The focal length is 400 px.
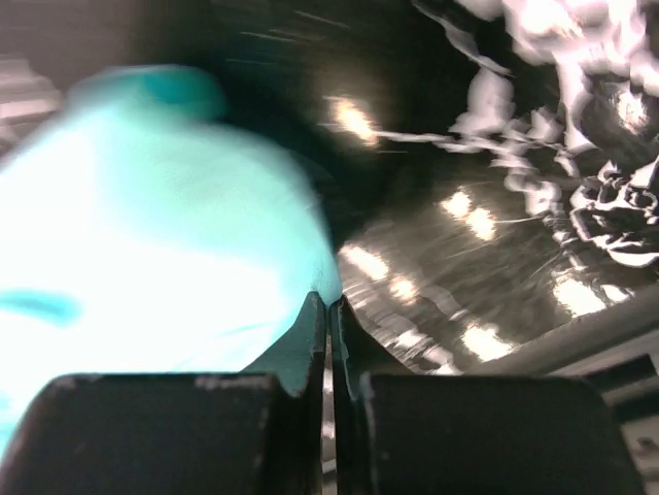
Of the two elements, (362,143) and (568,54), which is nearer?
(568,54)

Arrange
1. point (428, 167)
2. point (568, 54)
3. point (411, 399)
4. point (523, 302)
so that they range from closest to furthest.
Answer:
1. point (411, 399)
2. point (568, 54)
3. point (428, 167)
4. point (523, 302)

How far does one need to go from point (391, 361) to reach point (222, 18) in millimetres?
110

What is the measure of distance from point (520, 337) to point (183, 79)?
162 millimetres

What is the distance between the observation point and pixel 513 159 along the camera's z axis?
0.405 feet

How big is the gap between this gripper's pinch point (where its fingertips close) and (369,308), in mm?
38

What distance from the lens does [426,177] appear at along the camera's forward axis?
135 millimetres

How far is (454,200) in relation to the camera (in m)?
0.14

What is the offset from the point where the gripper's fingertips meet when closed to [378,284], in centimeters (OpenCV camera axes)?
(2.1, -0.6, 2.2)

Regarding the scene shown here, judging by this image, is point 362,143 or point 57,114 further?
point 57,114

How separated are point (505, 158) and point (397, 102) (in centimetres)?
3.7

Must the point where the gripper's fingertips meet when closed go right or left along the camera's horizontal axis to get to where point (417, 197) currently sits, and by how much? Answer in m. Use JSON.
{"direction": "right", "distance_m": 0.031}

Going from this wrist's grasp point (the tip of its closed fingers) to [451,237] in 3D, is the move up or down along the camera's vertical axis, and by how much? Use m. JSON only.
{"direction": "up", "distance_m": 0.025}

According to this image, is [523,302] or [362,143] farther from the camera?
[523,302]

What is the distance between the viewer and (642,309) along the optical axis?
14.5cm

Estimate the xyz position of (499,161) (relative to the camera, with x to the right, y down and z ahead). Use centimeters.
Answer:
(5.2, -2.8, 12.5)

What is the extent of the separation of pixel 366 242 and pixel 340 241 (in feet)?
0.03

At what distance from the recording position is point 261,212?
0.474 ft

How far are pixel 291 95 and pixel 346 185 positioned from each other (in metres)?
0.04

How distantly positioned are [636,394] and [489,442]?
18.9 cm

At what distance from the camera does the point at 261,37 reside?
121 mm

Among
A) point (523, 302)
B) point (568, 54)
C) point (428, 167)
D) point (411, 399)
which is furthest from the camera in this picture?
point (523, 302)

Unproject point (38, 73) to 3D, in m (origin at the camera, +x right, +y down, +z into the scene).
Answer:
(-0.111, -0.067, 0.150)

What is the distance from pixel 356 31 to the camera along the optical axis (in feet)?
0.37

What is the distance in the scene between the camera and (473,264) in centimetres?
15.2

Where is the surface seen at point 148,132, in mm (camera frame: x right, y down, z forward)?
(-63, -41, 137)

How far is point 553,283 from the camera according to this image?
0.15 metres
